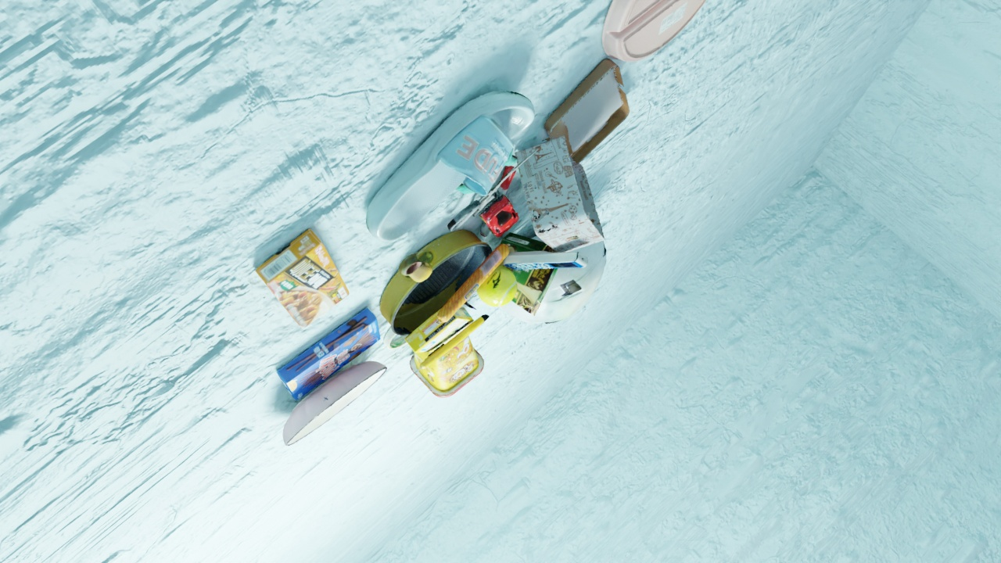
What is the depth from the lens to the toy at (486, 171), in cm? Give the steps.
Edges: (464, 187), (509, 150)
Actual span parallel to the image plane ≈ 7.8 cm
Span in pixels = sqrt((509 - 464)^2 + (187 - 150)^2) = 58 px
Focal length ≈ 720 px
Distance = focal length * actual span / span in pixels = 720 * 7.8 / 58 = 96.8 cm
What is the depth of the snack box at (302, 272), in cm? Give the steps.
Edges: (293, 240), (339, 302)
Actual span parallel to the image plane ≈ 9.1 cm
Span in pixels = sqrt((339 - 293)^2 + (302 - 240)^2) = 77 px
Distance = focal length * actual span / span in pixels = 720 * 9.1 / 77 = 85.1 cm
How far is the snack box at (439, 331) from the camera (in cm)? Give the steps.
Edges: (411, 349), (466, 309)
Actual span parallel to the image plane ≈ 10.9 cm
Span in pixels = sqrt((466 - 411)^2 + (349 - 309)^2) = 68 px
Distance = focal length * actual span / span in pixels = 720 * 10.9 / 68 = 115.4 cm
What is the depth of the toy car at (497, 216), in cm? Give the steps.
Edges: (487, 228), (512, 205)
Actual span parallel to the image plane ≈ 5.0 cm
Span in pixels = sqrt((512 - 487)^2 + (228 - 205)^2) = 34 px
Distance = focal length * actual span / span in pixels = 720 * 5.0 / 34 = 105.9 cm
